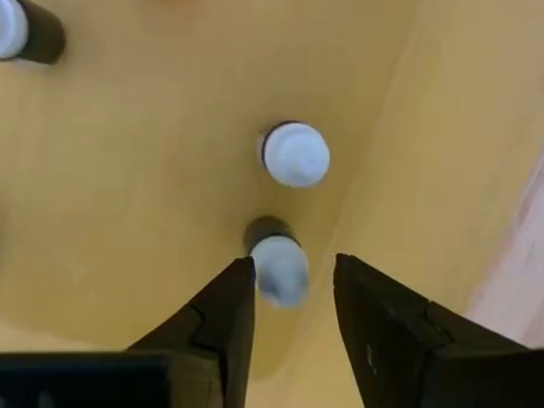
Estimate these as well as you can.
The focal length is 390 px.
The left-right offset of the tiny dark bottle located at (276, 265) with respect to the end effector is 0.4 cm left.
